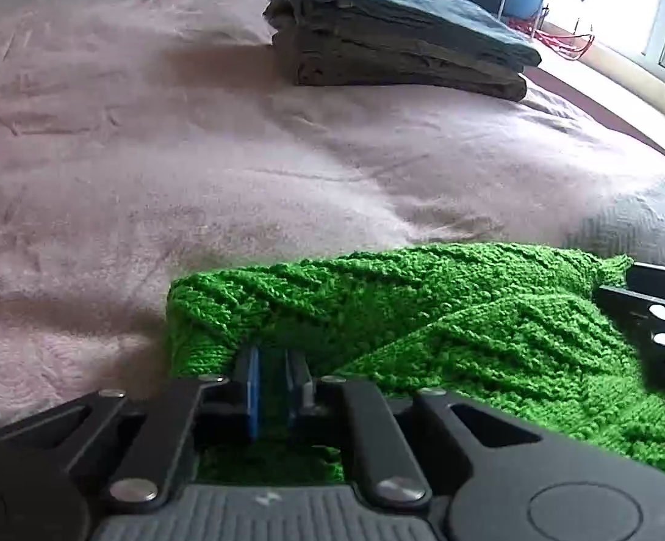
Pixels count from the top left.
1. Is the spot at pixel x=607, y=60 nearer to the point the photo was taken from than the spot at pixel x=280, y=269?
No.
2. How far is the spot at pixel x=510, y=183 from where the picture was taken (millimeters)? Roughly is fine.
It's about 333 millimeters away.
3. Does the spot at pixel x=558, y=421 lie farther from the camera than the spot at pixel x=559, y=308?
No.
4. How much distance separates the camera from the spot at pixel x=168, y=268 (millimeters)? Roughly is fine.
It's 207 millimeters away.
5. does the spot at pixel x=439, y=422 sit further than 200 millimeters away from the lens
No.
